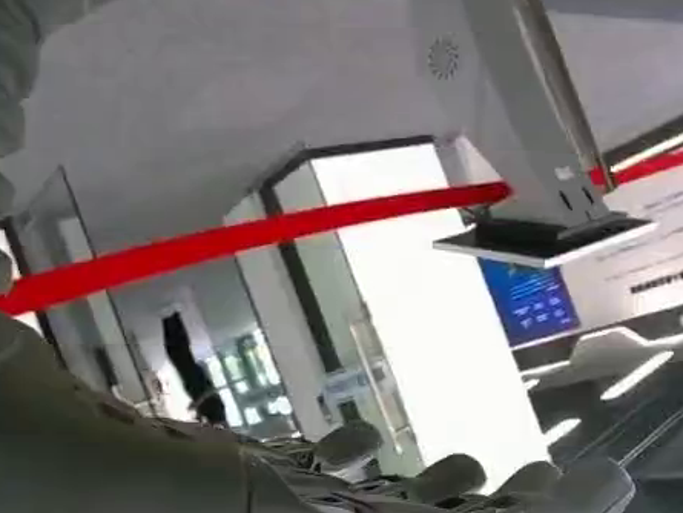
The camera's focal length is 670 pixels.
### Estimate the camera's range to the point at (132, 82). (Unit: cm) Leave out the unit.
237.7

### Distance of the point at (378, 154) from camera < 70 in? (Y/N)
N

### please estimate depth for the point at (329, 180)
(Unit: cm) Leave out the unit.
368.0

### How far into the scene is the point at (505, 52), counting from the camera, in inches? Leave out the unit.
58.8

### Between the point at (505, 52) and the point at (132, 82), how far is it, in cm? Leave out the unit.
137.1

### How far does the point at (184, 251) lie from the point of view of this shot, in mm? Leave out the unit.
1089

